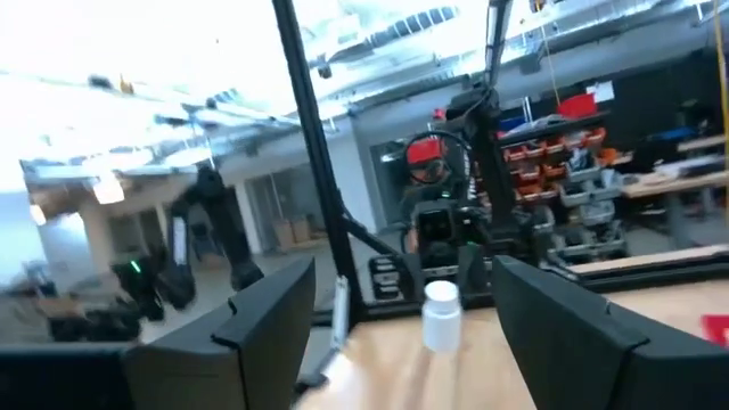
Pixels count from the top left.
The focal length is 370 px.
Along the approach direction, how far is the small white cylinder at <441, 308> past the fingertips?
Something like 22.1 cm.

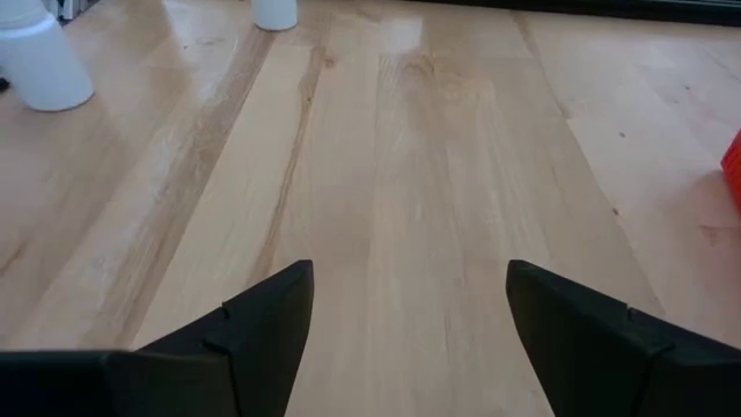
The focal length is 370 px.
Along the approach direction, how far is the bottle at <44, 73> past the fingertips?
Something like 14.9 cm.

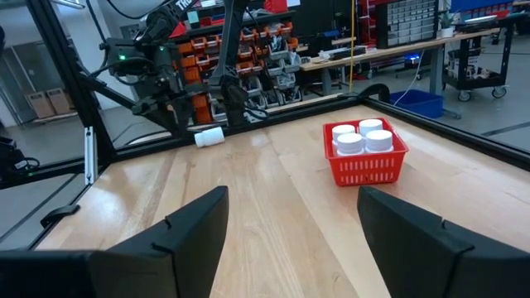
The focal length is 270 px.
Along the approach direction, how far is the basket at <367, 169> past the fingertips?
Something like 26.3 cm.

